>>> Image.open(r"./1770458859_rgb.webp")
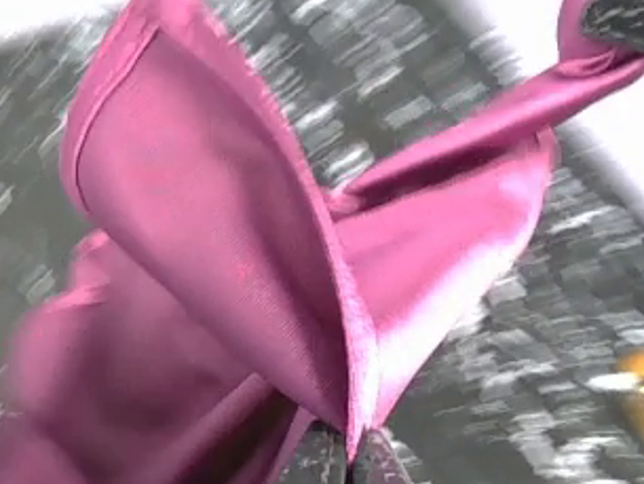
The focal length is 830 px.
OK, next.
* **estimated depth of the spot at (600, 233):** 710 mm
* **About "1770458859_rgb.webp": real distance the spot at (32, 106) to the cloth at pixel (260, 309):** 507 mm
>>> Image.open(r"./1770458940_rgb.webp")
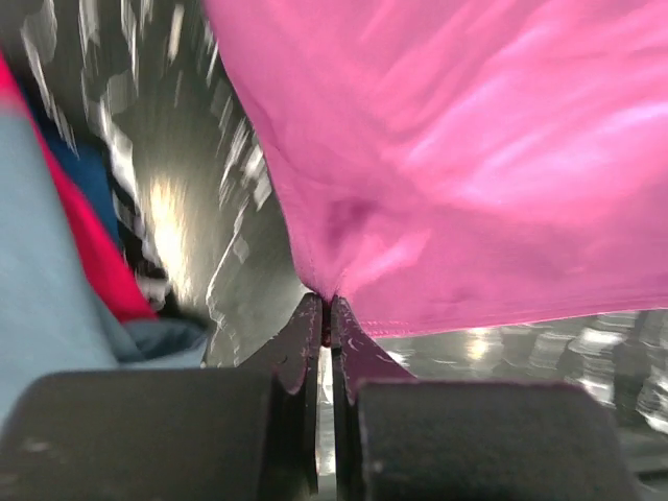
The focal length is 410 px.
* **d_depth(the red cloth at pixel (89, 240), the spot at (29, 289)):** 29 mm
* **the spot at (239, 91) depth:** 203 mm
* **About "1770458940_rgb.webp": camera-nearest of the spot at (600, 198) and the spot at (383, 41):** the spot at (383, 41)
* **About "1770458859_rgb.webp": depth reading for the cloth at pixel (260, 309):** 154 mm
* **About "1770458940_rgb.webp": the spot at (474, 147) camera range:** 224 mm
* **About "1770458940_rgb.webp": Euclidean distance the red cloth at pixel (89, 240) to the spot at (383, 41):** 169 mm
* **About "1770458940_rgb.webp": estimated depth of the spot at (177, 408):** 34 mm
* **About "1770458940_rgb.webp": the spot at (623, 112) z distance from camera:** 224 mm
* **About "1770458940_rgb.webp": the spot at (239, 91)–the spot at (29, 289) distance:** 127 mm
